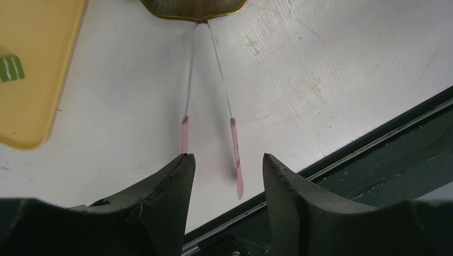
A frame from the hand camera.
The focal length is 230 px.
**Question:** Along the approach vector, what's the offset from the TCP to the yellow tray seen at (40, 23) (centimetres)?
**Answer:** 18.3

**Question:** lateral delta fingertips to the yellow tray seen at (40, 23)
I need it in centimetres.
**Answer:** left 21.9

